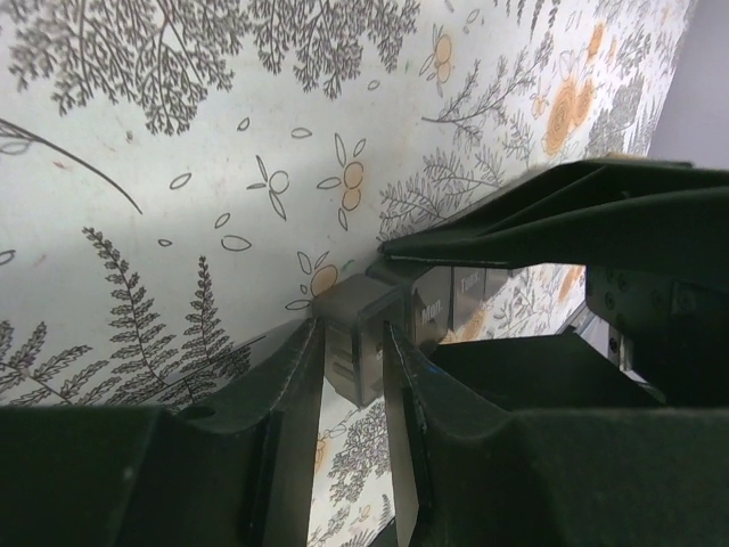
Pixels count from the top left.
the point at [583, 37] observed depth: 26cm
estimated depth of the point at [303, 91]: 12cm
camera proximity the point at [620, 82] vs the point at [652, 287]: the point at [652, 287]
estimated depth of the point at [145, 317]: 11cm
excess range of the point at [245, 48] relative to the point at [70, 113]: 2cm
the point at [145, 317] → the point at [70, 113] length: 5cm
